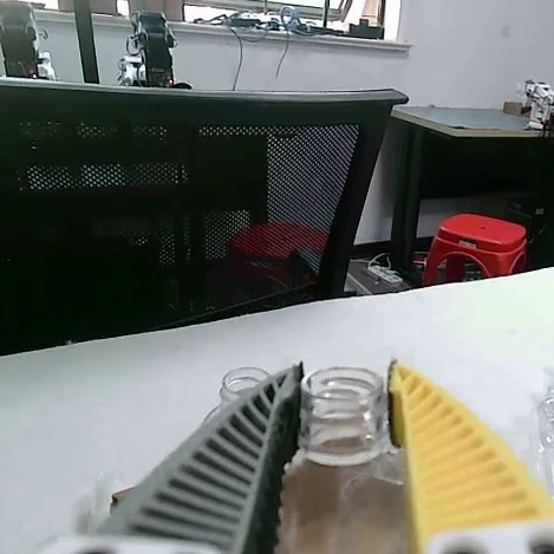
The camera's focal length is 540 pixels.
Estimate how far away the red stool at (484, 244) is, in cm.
171.5
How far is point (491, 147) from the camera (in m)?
2.308
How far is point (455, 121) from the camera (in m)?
2.183
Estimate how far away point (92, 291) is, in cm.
50.1
